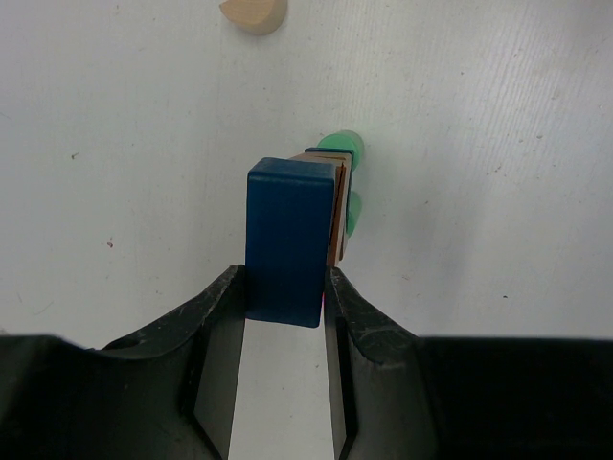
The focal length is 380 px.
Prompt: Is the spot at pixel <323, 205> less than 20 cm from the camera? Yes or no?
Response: Yes

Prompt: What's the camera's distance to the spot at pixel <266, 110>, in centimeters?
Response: Roughly 30.7 cm

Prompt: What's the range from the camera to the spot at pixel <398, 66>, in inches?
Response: Roughly 10.9 in

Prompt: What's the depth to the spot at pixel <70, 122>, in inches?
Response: Roughly 13.8 in

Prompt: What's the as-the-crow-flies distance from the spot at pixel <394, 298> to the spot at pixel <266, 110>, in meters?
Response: Roughly 0.193 m

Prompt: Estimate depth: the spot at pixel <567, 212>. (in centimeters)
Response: Roughly 27.8 cm

